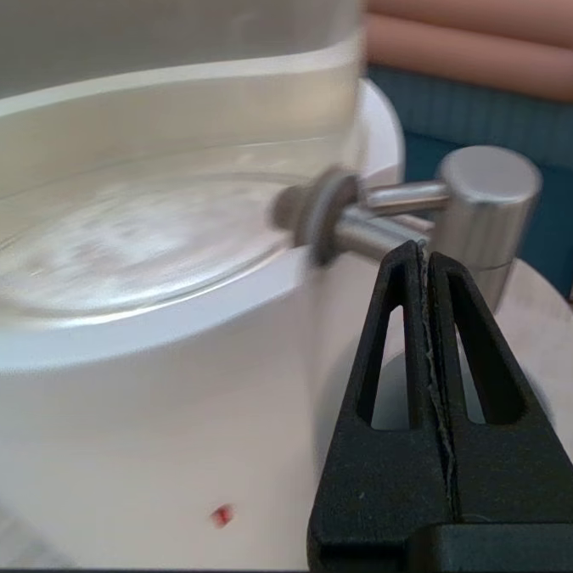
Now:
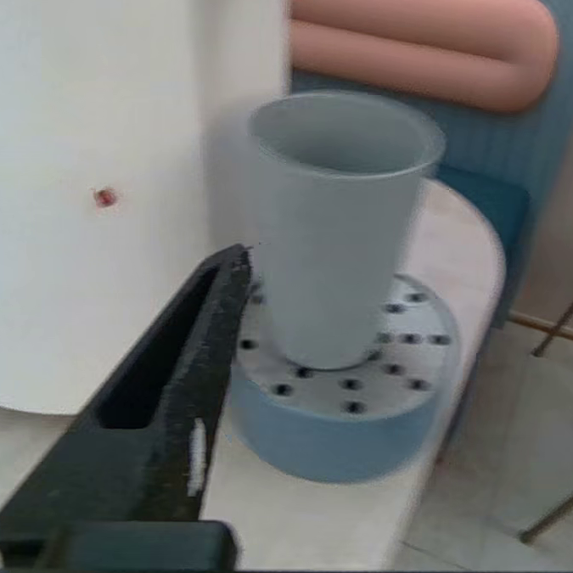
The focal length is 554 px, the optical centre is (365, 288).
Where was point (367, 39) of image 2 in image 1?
[422, 27]
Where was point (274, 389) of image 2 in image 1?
out of view
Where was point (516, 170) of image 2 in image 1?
out of view
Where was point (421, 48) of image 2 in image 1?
[481, 36]
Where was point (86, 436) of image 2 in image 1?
on the gripper
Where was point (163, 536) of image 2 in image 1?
on the gripper
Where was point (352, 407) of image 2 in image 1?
out of view
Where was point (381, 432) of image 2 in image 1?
out of view
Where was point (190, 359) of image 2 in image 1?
on the gripper
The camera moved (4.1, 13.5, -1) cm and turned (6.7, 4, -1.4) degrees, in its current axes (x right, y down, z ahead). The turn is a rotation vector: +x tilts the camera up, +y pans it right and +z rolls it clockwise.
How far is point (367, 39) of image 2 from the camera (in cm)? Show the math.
Same point in image 1: (422, 27)
Lens distortion: small
Without the rotation = (422, 27) rotated by (-6.7, -4, 1.4) degrees = (387, 104)
Disparity in y = 104 - 39 = 65 px
Pixels from centre = 104 - 288 = -184 px
Depth = (focal length * move down - pixels from centre * move ahead) / disparity = (554 * 13.5 - (-184) * (-1)) / 65 = (7479 - 184) / 65 = 7295 / 65 = 112.2 cm
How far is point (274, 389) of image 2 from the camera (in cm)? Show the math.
Same point in image 1: out of view, so can't triangulate
Estimated depth ≈ 26.0 cm
